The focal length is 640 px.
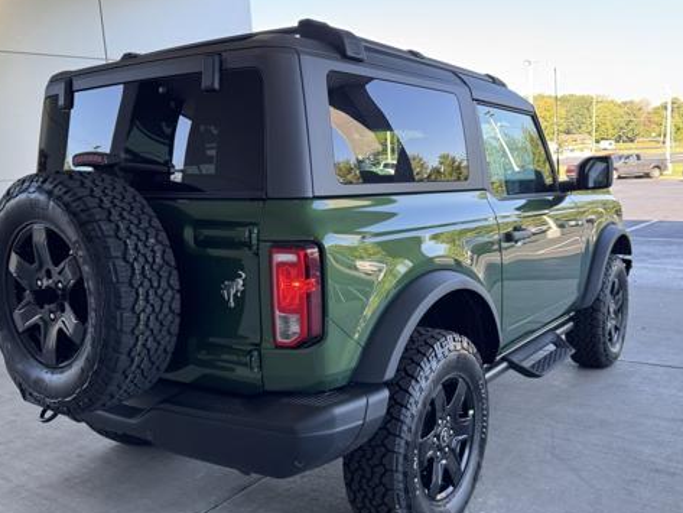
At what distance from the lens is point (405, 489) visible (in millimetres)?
2359

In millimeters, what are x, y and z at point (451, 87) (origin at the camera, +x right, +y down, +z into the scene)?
(527, -810, 3057)

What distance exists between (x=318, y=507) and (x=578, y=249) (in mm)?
2282

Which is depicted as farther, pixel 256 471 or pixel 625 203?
pixel 625 203

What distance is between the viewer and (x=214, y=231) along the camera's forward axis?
2173 millimetres

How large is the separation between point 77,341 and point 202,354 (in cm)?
41

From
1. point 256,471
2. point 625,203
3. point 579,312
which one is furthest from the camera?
point 625,203

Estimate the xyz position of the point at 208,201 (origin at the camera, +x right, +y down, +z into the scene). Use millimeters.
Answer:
(-458, -189, 2219)

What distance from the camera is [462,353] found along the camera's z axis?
2.62m

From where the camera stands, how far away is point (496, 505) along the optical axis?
278 cm

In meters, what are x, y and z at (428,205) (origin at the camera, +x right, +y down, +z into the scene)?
(0.36, -0.21, 2.62)

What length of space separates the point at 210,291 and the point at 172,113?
0.70 m

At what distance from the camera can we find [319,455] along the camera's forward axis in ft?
6.68

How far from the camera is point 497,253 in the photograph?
9.92 ft

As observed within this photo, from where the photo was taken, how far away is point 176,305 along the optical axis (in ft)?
7.00

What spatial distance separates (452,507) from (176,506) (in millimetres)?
1252

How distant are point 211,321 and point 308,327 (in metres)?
0.37

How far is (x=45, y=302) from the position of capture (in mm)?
2278

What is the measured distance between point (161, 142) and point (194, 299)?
64 cm

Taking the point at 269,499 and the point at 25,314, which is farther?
the point at 269,499

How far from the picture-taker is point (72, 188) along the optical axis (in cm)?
213

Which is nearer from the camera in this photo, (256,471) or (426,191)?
(256,471)

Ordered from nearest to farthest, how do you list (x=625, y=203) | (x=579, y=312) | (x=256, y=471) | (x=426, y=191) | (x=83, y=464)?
(x=256, y=471) < (x=426, y=191) < (x=83, y=464) < (x=579, y=312) < (x=625, y=203)
